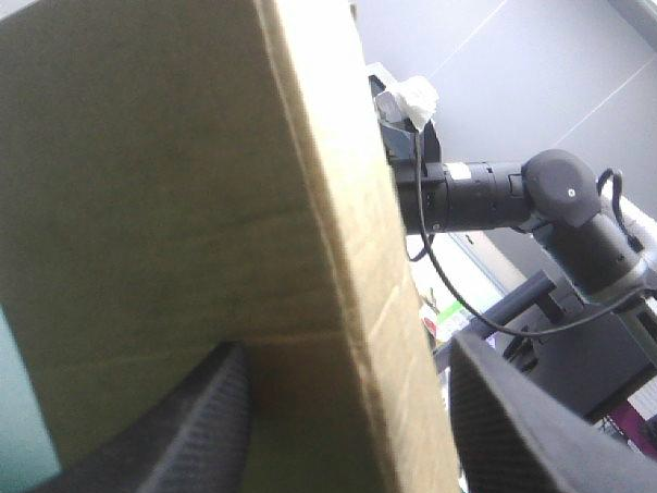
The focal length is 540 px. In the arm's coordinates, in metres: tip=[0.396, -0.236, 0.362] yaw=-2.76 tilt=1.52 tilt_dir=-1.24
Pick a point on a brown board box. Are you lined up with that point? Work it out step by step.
Brown board box: pixel (197, 195)
Going straight down, the gripper lands at: (351, 375)
Offset right in the image ≈ -0.051 m
Offset up in the image ≈ 0.008 m
Image right, in the arm's axes = (cos(yaw), sin(yaw)) = (cos(-2.76), sin(-2.76)) = (-0.928, -0.372)
Image up, in the arm's axes = (-sin(yaw), cos(yaw)) = (0.372, -0.928)
Move = offset right × image right + offset up × image up = -0.051 × (-0.928, -0.372) + 0.008 × (0.372, -0.928) = (0.050, 0.012) m
Target = tip + move = (0.396, -0.236) + (0.050, 0.012) = (0.446, -0.224) m
Distance to move = √(0.050² + 0.012²) = 0.051 m
Lined up (within 0.02 m)? 0.051 ≥ 0.02, so no
